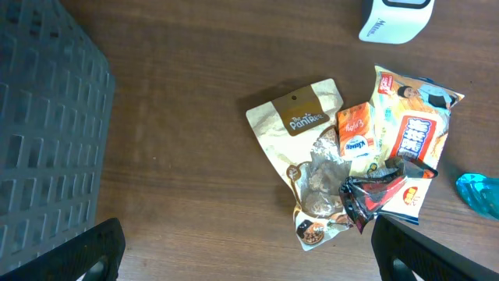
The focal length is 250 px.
Q1. Would lifting the scanner straight up in the picture leave it on the left side of the image?
A1. no

Q2. Between the claim that the scanner is further left than the pouch and the claim that the pouch is further left than the scanner, which is mistaken, the first claim or the second claim?
A2. the first claim

